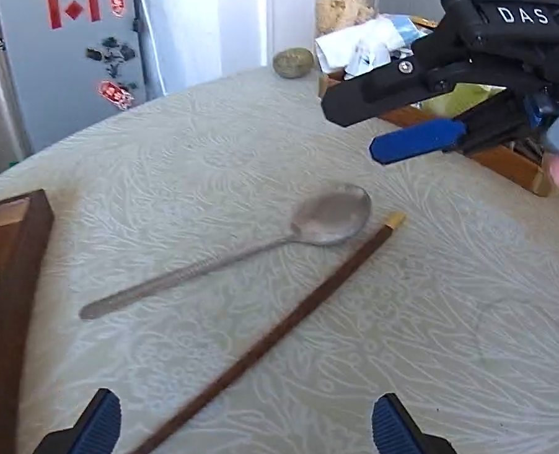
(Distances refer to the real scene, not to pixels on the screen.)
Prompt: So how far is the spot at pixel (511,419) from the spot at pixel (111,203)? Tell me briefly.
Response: Looks like 30.2 cm.

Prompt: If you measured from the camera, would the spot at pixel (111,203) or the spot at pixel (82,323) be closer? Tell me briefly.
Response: It looks like the spot at pixel (82,323) is nearer.

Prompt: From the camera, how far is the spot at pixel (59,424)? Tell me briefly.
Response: The camera is 13.7 cm from the spot at pixel (59,424).

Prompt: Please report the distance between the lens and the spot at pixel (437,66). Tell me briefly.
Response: 12.7 cm or so.

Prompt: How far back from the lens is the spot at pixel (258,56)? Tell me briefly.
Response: About 97.4 cm from the camera.

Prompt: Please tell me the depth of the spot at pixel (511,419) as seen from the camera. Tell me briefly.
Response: Depth: 14.9 cm.

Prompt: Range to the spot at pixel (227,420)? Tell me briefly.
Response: Looks like 14.9 cm.

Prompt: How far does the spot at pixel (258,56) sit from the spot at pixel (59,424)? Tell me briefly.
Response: It's about 100.9 cm.

